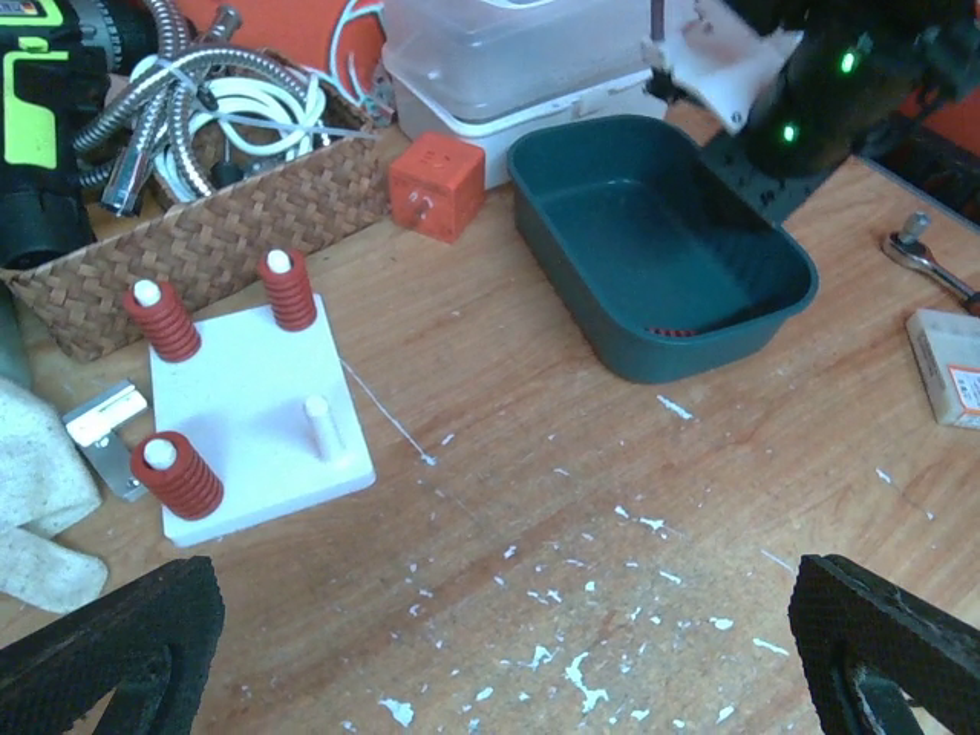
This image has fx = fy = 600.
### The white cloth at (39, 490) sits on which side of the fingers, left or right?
Left

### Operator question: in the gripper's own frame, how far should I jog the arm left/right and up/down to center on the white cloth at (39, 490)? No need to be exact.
Left: 26 cm / down: 13 cm

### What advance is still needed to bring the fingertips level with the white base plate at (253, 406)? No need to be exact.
About 26 cm

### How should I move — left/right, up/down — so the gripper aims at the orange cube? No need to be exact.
Left: 5 cm / up: 1 cm

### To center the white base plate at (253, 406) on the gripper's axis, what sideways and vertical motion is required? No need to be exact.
Left: 16 cm / down: 11 cm

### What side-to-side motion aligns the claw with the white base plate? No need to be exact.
Left: 16 cm

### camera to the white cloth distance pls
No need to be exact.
About 33 cm

